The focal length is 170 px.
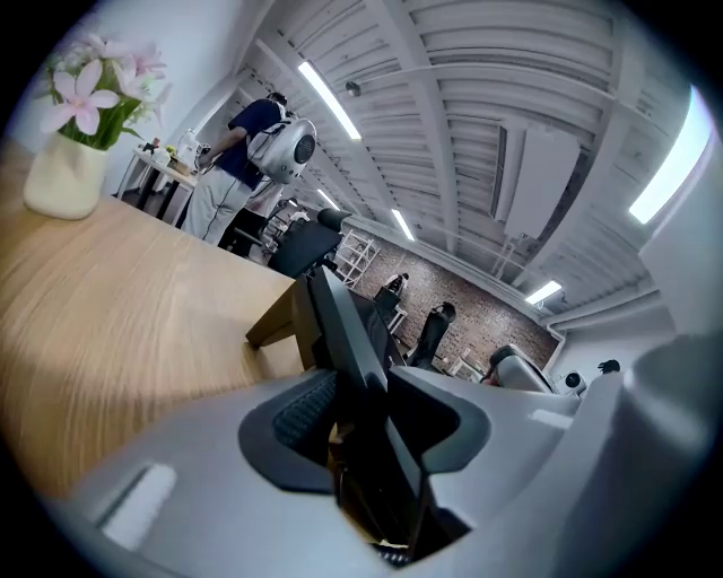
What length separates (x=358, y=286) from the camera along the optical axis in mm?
5145

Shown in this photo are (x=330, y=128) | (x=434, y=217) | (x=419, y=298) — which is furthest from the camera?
(x=419, y=298)

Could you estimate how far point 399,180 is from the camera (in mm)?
3172

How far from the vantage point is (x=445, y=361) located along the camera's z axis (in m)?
3.539

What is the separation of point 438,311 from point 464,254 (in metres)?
3.197

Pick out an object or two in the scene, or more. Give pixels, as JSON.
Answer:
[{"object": "black handset", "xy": [345, 326]}, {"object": "person", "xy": [243, 148]}, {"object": "vase", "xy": [69, 168]}]

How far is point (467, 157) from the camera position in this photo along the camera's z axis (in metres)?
1.732

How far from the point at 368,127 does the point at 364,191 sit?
2249 millimetres

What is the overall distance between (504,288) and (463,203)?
214.8cm

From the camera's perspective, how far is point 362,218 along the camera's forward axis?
5.042m

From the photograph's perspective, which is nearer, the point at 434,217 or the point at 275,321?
the point at 275,321

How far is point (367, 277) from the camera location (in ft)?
16.954

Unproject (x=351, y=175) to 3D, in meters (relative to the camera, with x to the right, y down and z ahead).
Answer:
(-0.212, -2.933, 4.086)

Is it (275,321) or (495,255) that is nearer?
(275,321)

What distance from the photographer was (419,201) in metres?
3.419

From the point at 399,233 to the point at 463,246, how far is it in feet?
5.791

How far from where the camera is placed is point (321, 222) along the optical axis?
119.5 centimetres

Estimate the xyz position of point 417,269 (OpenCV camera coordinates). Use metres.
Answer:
(1.586, -0.440, 4.547)
